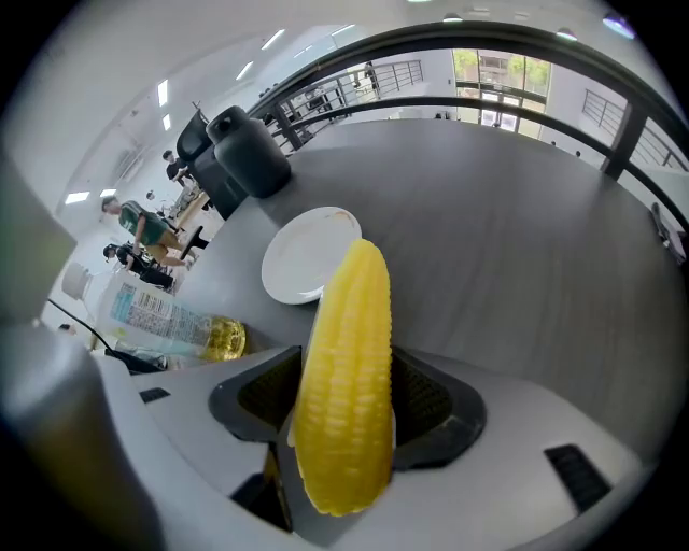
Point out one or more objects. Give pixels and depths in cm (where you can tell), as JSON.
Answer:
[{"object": "plate", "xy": [307, 256]}, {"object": "dark jug", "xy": [247, 150], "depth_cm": 27.2}, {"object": "yellow corn cob", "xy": [346, 376], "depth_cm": 6.4}]

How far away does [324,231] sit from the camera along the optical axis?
0.22 metres

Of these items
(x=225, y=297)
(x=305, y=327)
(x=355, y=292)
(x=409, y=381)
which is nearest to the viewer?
(x=409, y=381)

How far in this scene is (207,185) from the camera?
786mm

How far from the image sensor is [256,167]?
30.6 cm

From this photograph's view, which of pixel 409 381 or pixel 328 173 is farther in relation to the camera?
pixel 328 173

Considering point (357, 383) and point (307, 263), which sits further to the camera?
point (307, 263)

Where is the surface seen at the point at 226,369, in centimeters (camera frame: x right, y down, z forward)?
(-4.8, 3.9, 5.2)

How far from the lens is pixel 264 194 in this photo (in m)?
0.36

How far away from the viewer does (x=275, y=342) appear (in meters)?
0.18

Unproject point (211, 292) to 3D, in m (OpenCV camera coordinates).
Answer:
(-0.272, 0.040, 0.279)

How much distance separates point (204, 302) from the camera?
273 mm

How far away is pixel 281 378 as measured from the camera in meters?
0.07

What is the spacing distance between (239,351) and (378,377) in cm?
19.3

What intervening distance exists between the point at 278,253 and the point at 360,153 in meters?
0.29

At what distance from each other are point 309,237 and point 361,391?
0.20 metres

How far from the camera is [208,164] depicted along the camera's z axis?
684 millimetres

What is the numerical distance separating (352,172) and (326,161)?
110 millimetres
